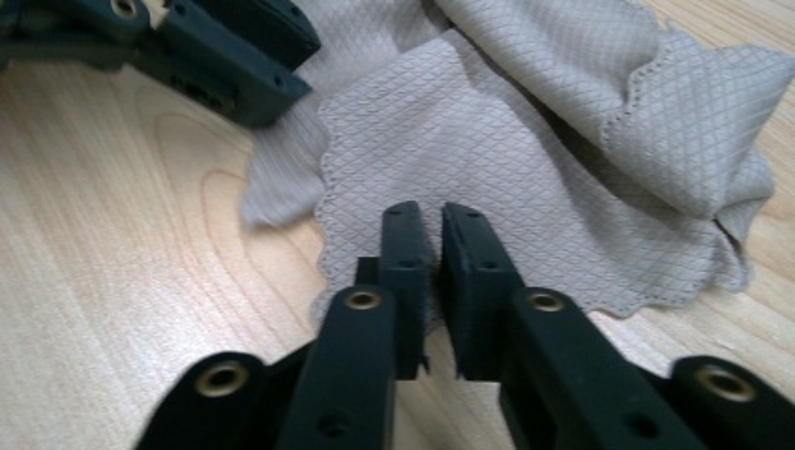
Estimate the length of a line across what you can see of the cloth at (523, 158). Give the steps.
Physical span ≈ 12.1 cm
Edge pixels: (325, 158), (762, 158)
Span in the image = 762 − 325 = 437 px
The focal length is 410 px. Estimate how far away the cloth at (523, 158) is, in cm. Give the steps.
Depth = focal length × physical span / span in the image = 410 × 12.1 / 437 = 11.4 cm
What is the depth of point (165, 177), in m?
0.124
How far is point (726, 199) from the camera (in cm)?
10.9
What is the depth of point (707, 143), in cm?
9.8
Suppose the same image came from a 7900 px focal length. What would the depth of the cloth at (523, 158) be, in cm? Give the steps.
Depth = focal length × physical span / span in the image = 7900 × 12.1 / 437 = 218.7 cm
